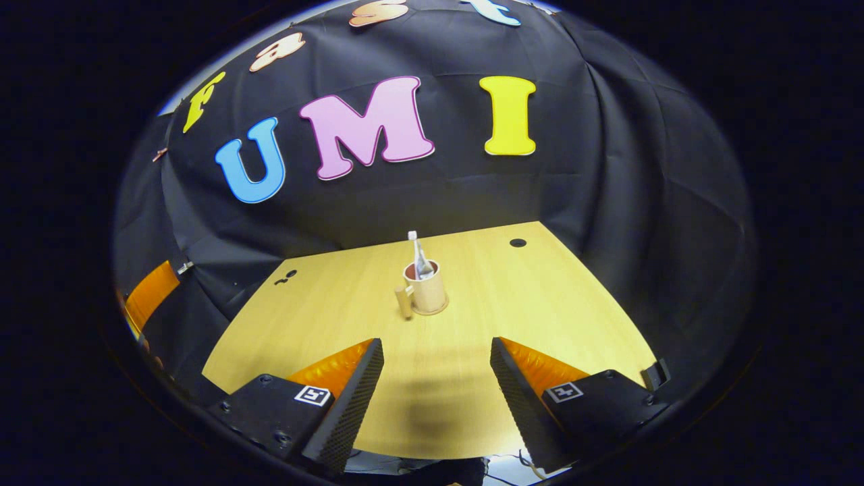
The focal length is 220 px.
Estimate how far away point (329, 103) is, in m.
0.427
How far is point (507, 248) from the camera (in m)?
0.631
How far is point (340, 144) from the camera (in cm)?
51.8
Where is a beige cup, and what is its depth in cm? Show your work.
Location: (421, 298)
Opposite edges: (396, 295), (442, 283)
Size in the image = √((442 − 396)² + (295 − 283)²) = 48 px
Physical size ≈ 9.6 cm
Distance from the camera = focal length × physical size ÷ size in the image = 220 × 9.6 ÷ 48 = 44.0 cm
